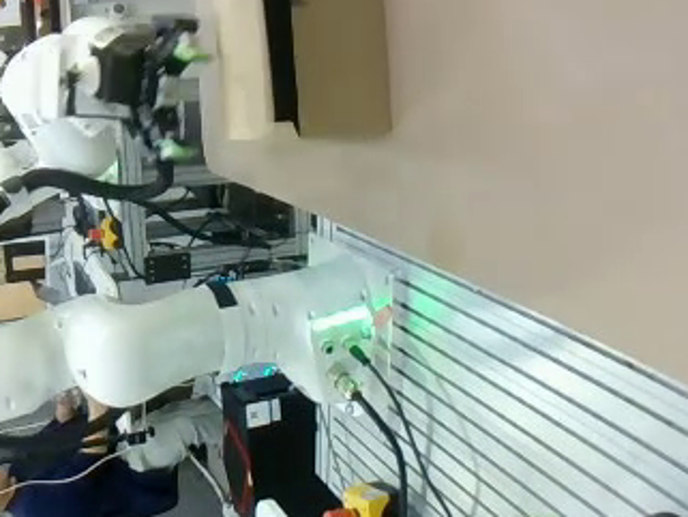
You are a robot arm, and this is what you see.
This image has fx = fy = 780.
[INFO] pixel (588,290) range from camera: 465 millimeters
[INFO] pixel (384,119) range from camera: 648 millimeters
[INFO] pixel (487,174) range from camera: 541 millimeters
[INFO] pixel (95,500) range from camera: 2597 millimeters
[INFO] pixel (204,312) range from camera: 914 millimeters
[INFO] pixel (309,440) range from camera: 2337 millimeters
